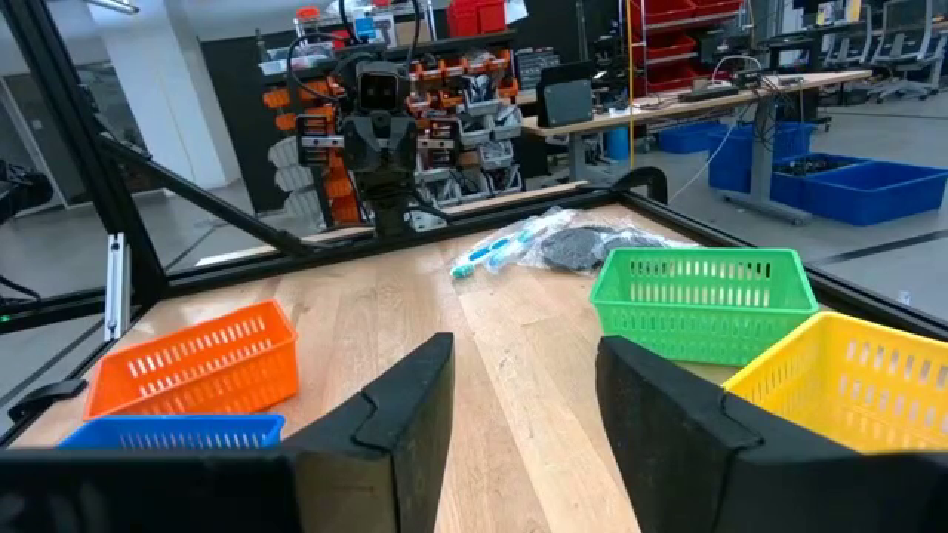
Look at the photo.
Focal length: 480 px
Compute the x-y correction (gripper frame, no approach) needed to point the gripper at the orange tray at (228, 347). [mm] left 250 millimetres, down 178 millimetres
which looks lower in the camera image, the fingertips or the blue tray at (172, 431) the blue tray at (172, 431)
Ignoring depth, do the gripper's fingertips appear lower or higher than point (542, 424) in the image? higher
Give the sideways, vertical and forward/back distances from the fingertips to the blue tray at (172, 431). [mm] left 212 millimetres, down 156 millimetres, forward 163 millimetres
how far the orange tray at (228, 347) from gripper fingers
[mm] 439 millimetres
